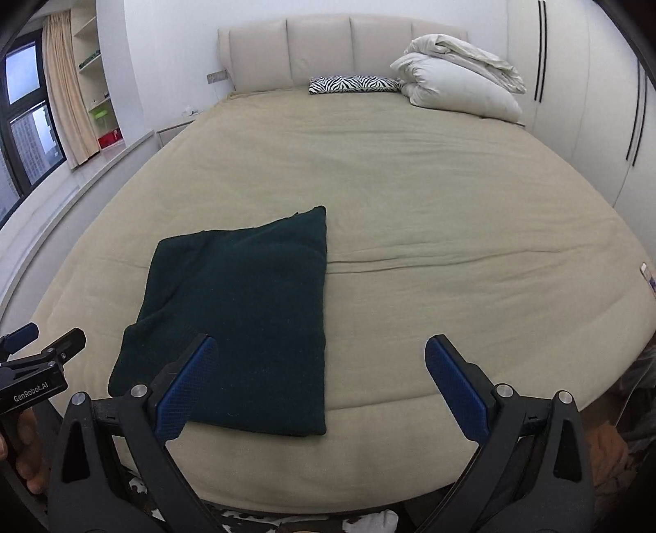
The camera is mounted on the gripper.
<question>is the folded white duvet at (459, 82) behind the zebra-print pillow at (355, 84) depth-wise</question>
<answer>no</answer>
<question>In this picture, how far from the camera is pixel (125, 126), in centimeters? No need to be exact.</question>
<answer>about 184 centimeters</answer>
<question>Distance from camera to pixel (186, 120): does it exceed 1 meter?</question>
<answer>yes</answer>
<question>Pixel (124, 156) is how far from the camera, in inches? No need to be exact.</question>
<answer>about 69 inches</answer>
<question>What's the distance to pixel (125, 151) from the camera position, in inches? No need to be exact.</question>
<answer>about 69 inches</answer>
